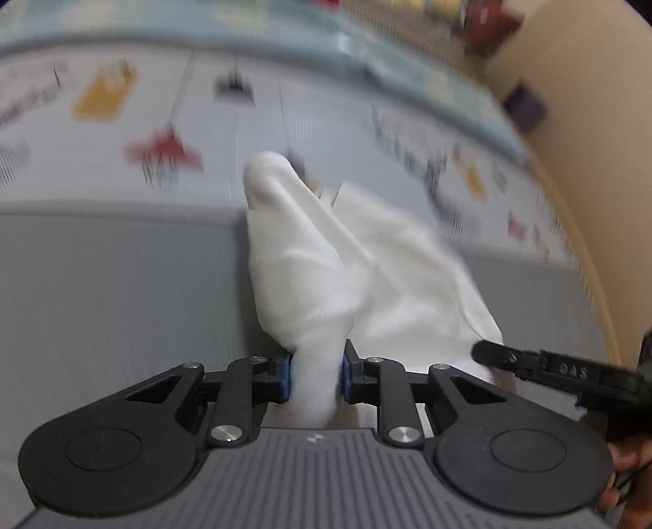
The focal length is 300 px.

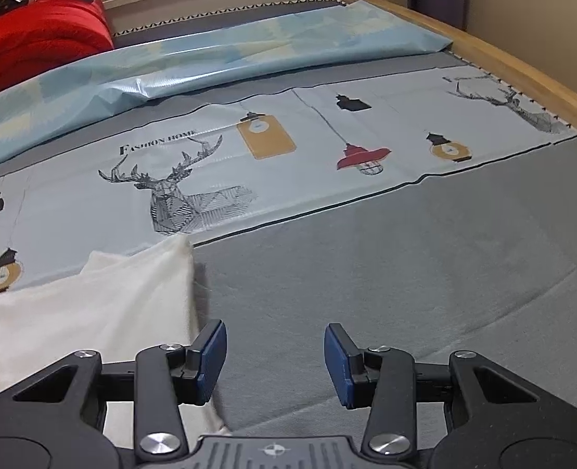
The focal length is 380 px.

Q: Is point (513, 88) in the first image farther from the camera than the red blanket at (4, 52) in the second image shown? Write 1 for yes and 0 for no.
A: 1
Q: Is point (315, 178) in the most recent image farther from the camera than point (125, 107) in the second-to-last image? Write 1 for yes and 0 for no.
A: 1
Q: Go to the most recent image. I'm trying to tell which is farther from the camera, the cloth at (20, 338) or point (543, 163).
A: point (543, 163)
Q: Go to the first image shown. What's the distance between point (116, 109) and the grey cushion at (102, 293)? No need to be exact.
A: ~9 in
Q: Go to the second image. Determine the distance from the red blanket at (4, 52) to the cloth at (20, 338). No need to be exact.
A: ~28 in
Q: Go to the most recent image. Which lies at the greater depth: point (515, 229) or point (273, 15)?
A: point (273, 15)
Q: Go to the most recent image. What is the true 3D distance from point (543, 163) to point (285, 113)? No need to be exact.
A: ~16 in
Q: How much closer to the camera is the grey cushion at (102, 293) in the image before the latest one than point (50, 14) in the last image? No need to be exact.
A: 20 in
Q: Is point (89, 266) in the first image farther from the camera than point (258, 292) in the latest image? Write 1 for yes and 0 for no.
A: 0
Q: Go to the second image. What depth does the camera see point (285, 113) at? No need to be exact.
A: ~24 in
